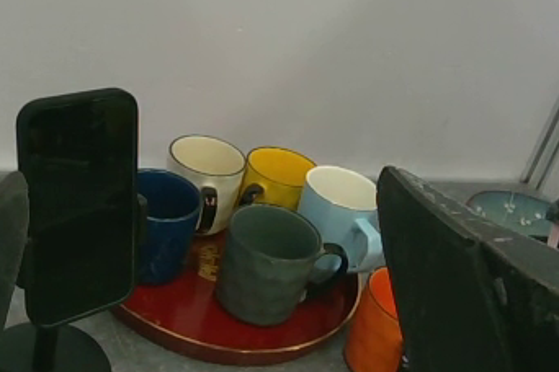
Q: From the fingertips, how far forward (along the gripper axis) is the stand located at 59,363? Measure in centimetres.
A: 9 cm along the approach axis.
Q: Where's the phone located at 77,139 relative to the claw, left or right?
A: Looks like left.
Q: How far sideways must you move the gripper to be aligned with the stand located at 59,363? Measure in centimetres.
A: For the stand located at 59,363: 12 cm left.
